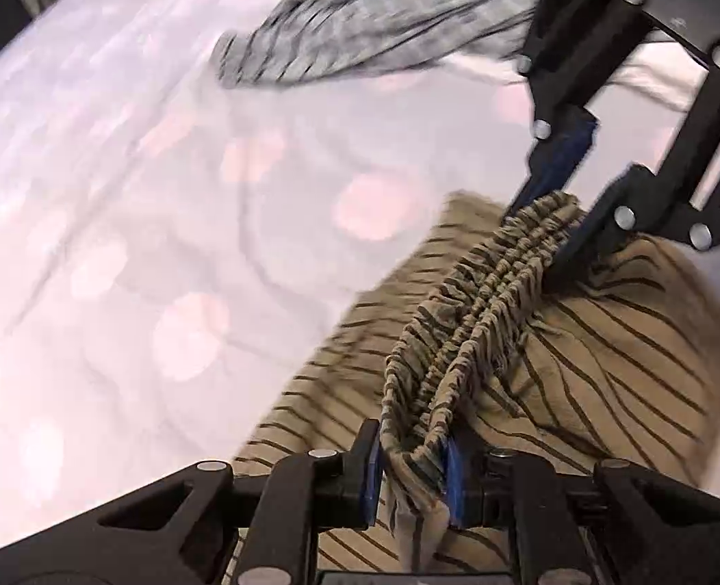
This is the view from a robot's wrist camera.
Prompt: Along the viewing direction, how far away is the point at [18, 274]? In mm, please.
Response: 456

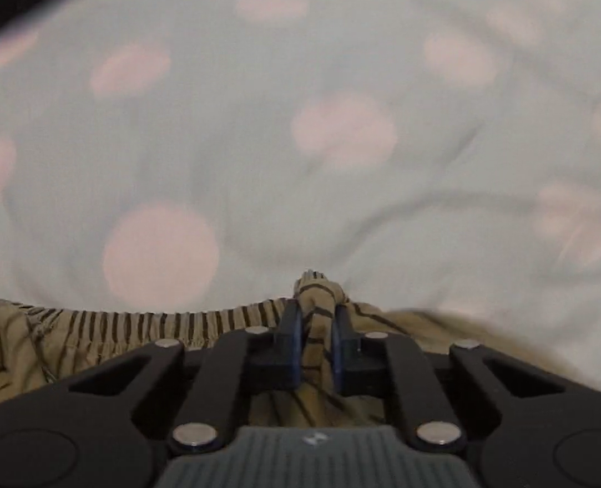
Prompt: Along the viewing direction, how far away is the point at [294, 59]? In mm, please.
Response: 315

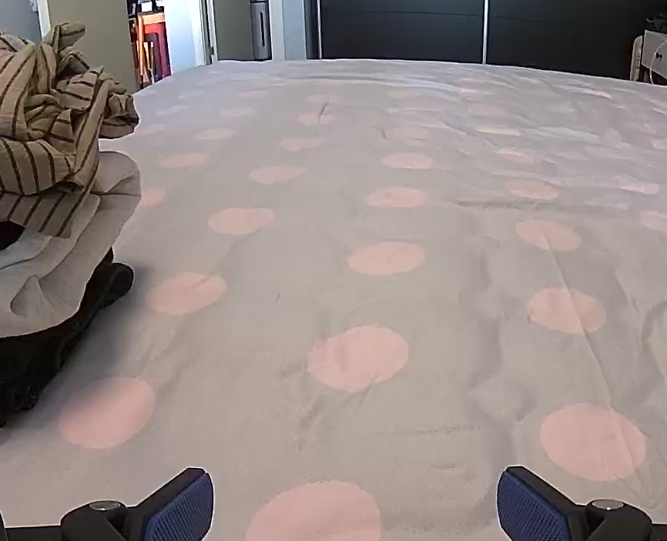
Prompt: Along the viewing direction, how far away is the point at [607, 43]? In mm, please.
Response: 2196

